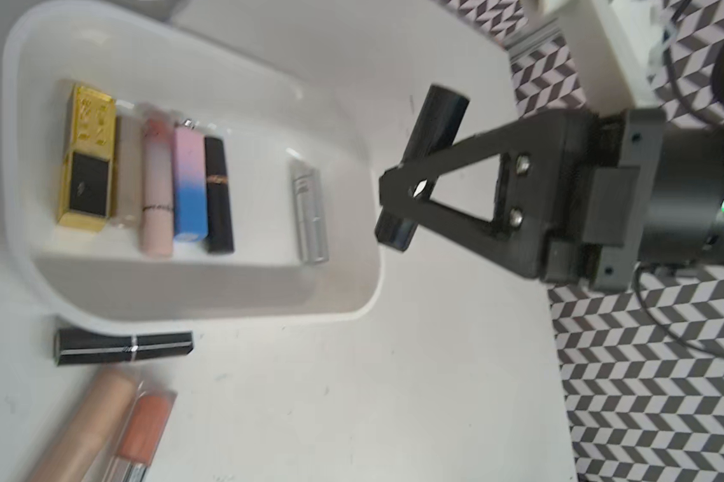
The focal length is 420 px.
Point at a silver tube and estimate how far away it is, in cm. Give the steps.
Location: (309, 217)
Endpoints: (303, 162), (315, 265)
Span in the image = √((315 - 303)² + (265 - 162)²) = 104 px
Actual span ≈ 9.3 cm
Distance from the camera = focal length × actual span / span in the image = 420 × 9.3 / 104 = 37.6 cm
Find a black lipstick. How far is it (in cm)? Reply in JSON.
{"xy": [441, 117], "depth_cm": 20.5}
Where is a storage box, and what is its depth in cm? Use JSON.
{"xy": [13, 92], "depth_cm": 20.8}
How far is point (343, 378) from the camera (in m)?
0.400
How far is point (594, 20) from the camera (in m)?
0.172
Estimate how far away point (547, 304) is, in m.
0.734
